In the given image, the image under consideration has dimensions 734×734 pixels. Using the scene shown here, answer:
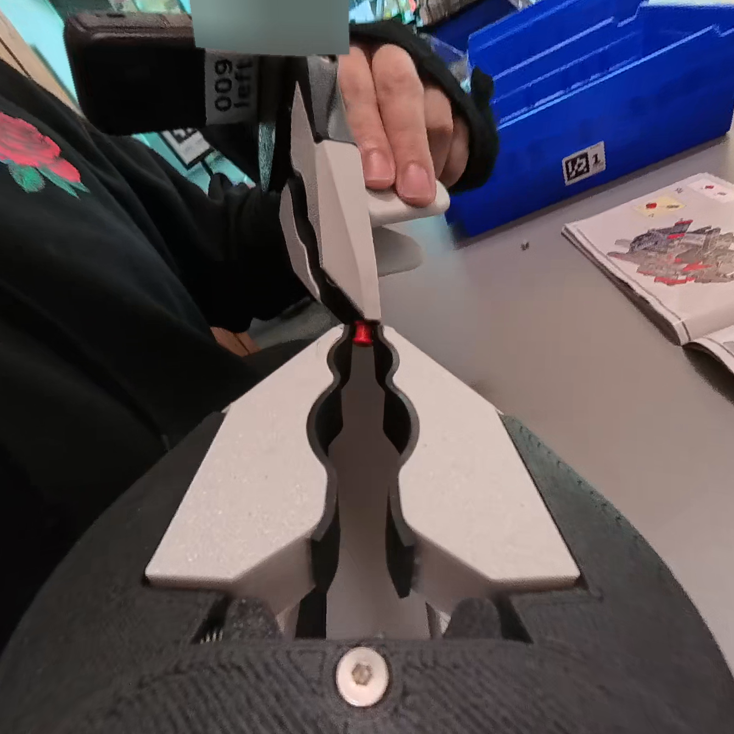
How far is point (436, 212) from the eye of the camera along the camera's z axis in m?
0.178

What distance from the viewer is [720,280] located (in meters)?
0.297

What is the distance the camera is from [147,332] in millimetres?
281

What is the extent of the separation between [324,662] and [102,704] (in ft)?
0.078

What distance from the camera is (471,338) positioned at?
0.383 m

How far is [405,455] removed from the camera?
0.092 m

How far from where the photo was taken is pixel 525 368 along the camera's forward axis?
332 mm

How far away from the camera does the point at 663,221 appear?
1.248 feet

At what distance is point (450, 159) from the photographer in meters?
0.220

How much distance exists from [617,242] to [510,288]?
0.094 m

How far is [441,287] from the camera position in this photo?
46.6 centimetres

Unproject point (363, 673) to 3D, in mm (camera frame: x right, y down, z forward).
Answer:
(0, 36, 52)

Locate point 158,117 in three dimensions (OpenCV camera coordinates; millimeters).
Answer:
(-98, -118, 208)

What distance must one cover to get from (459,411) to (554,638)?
1.82 inches

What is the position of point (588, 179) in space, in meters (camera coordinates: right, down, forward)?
(0.234, -0.199, 0.469)
